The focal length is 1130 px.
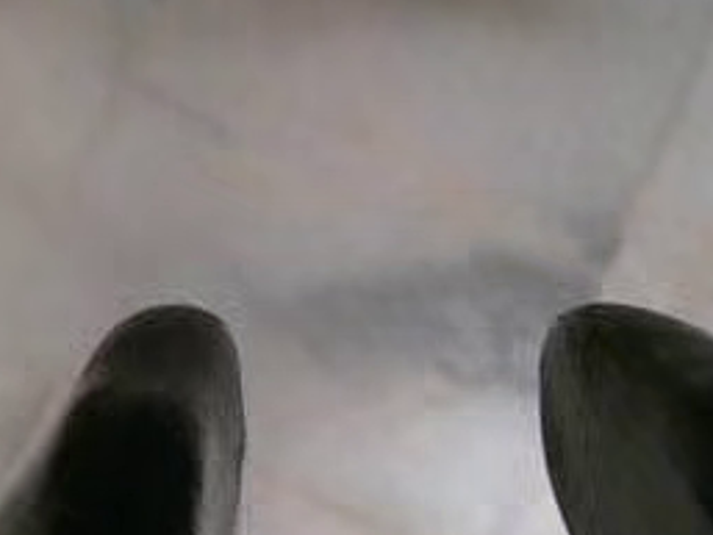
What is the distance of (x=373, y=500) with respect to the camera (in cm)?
63.9

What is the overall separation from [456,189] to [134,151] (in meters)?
0.201

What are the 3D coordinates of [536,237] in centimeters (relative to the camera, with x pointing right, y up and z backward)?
(10.5, 1.7, -67.5)

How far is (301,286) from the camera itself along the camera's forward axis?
0.670 m

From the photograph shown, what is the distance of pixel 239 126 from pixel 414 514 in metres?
0.257

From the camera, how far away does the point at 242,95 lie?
0.700 meters

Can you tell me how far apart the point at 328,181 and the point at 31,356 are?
0.688ft

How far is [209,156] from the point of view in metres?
0.691

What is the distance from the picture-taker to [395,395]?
25.73 inches

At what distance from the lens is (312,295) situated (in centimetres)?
66.9

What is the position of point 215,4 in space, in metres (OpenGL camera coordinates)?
(-0.092, 0.169, -0.716)

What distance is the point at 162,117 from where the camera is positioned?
27.48 inches

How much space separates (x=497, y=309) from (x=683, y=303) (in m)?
0.106

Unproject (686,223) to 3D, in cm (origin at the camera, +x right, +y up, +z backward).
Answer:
(19.1, 2.5, -67.5)

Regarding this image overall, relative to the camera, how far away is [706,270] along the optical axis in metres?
0.669

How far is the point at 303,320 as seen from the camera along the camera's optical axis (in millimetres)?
665
